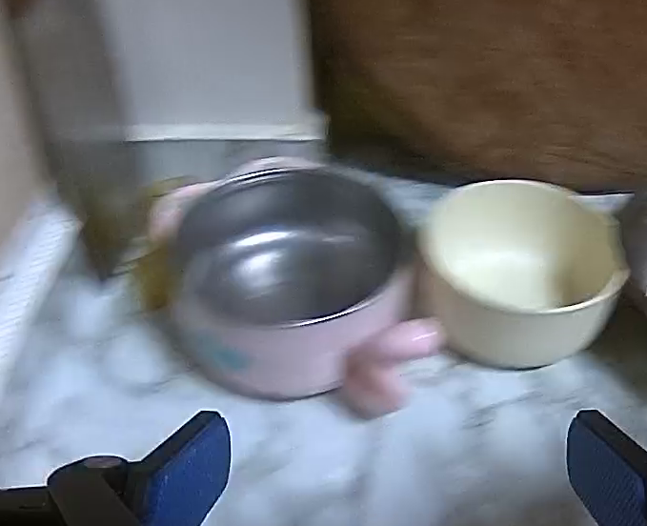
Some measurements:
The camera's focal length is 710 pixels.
When the point at (112, 30) and the point at (51, 58) are compared by distance to the camera, the closer is the point at (51, 58).
Of the point at (578, 43) and the point at (6, 450), the shallower in depth is the point at (6, 450).
From the camera's viewpoint, the farther of the point at (30, 91) and the point at (297, 287) is the point at (297, 287).
The Euclidean distance from the point at (328, 257) to the point at (30, 91) measures 19 cm.
Relative to the camera, the point at (328, 257) sits at a depth of 41 cm.
From the point at (51, 58) to the point at (297, 287) it is 19 cm.
